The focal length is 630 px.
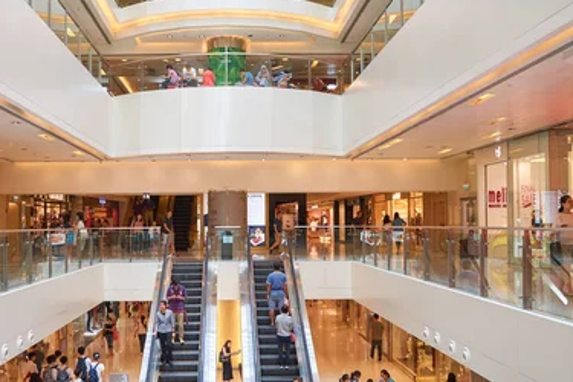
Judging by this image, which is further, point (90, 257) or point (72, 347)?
point (72, 347)

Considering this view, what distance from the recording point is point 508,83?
9.39 meters

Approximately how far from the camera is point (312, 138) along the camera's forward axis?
17.8 meters

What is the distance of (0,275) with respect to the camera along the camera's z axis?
28.8 ft

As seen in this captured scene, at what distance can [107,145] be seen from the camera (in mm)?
17374

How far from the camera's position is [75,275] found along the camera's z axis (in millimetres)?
13151

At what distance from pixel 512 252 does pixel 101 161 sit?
47.2ft

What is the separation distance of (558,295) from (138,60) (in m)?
13.4

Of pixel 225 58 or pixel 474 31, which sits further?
pixel 225 58

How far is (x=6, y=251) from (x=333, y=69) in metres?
11.7

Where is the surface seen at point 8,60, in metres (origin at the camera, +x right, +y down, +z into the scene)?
(-4.66, -2.20, 10.29)

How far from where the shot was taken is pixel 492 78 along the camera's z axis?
9239mm

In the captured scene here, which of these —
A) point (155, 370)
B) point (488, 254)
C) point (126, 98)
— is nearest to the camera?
point (488, 254)

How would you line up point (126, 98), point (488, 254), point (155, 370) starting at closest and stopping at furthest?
point (488, 254) → point (155, 370) → point (126, 98)

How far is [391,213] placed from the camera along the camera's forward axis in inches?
1007

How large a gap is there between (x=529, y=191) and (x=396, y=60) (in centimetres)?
403

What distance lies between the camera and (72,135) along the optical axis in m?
14.3

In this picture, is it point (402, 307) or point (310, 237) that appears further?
point (310, 237)

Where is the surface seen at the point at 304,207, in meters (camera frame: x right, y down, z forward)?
(0.83, 0.76, 29.57)

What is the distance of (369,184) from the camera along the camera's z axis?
2024 cm

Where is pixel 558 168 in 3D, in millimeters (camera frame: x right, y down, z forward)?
(5441, -430, 13210)

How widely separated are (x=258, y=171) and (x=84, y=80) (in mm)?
6566

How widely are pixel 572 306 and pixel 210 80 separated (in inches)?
498
